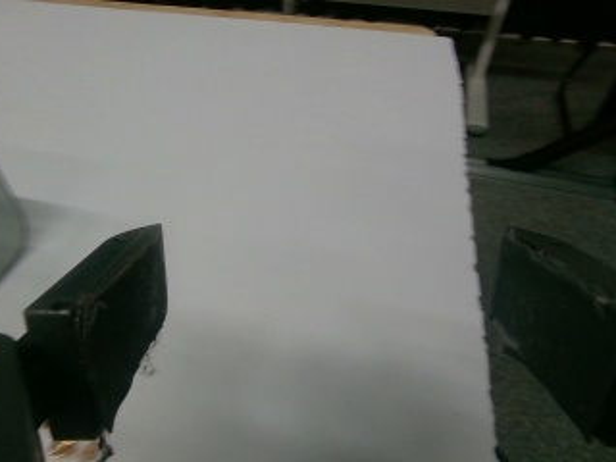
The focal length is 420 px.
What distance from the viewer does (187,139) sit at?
0.250 meters

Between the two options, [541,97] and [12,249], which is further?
[541,97]

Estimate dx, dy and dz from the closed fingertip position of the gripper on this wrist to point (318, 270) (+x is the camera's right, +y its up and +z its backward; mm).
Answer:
(2, -9, -70)

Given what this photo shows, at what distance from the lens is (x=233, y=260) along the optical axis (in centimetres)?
18.5

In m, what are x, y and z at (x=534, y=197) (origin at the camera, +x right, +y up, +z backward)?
(0.682, 0.102, -1.297)

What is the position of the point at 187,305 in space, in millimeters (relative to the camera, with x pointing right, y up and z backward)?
(-49, -30, -167)

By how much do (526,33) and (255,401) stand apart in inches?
95.45

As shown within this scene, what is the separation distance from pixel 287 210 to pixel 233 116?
0.317 feet

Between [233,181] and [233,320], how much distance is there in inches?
3.42

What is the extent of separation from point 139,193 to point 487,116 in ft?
5.412

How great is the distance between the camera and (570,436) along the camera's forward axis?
2.605 ft

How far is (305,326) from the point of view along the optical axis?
16.3 cm

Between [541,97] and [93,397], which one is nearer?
[93,397]

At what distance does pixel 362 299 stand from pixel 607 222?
1349 mm

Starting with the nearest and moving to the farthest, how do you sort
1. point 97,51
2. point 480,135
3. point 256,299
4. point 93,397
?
point 93,397 < point 256,299 < point 97,51 < point 480,135

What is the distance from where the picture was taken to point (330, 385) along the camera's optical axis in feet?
0.482

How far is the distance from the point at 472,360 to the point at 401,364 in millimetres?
27

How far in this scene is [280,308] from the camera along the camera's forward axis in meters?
0.168

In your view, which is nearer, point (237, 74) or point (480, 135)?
point (237, 74)

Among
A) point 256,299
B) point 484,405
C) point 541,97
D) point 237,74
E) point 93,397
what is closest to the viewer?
point 93,397

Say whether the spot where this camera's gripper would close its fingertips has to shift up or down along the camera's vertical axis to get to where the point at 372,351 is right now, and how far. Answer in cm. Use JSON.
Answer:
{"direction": "down", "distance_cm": 3.6}

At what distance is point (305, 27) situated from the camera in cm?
38.1

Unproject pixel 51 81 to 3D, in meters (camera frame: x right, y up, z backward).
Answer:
(-0.191, 0.111, -0.299)

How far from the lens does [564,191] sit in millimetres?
1324

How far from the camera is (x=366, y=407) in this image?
14.2 cm

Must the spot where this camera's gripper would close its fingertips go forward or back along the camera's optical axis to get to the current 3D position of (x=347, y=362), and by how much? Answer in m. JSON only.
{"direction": "forward", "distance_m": 0.041}

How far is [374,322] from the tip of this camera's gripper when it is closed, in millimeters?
65
